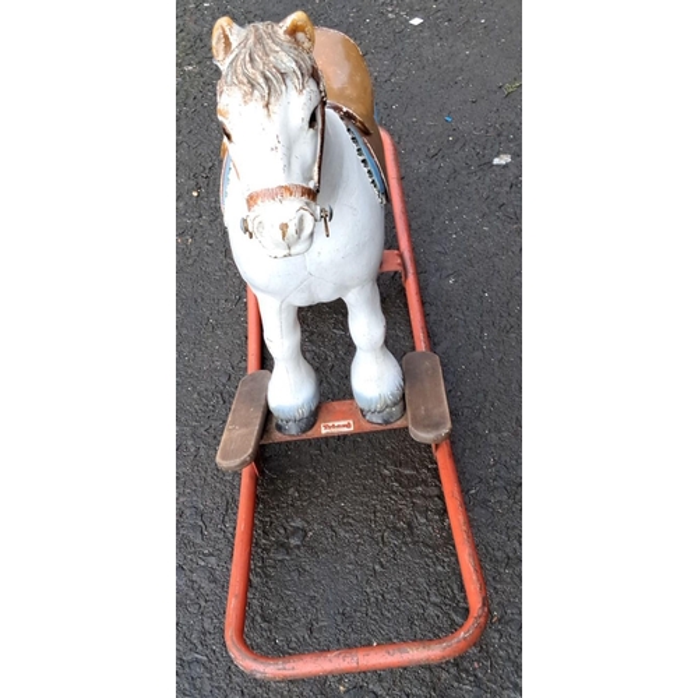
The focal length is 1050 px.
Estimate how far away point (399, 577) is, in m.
1.427
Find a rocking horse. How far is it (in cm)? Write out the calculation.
Position in the image: (302, 263)
Opposite edges: (285, 23), (369, 665)
Size in pixels = √((369 − 285)² + (665 − 23)²) = 647 px
Physical size ≈ 71.8 cm
Distance from the camera = focal length × physical size ÷ size in pixels = 1050 × 71.8 ÷ 647 = 116.5 cm
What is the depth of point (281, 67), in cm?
98.9
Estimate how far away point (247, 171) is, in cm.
100.0
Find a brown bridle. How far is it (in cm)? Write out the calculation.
Position in the image: (299, 187)
Opposite edges: (251, 236), (321, 74)
Size in pixels = √((321 − 251)² + (236 − 74)²) = 176 px
Physical size ≈ 16.7 cm
Distance from the camera = focal length × physical size ÷ size in pixels = 1050 × 16.7 ÷ 176 = 99.6 cm
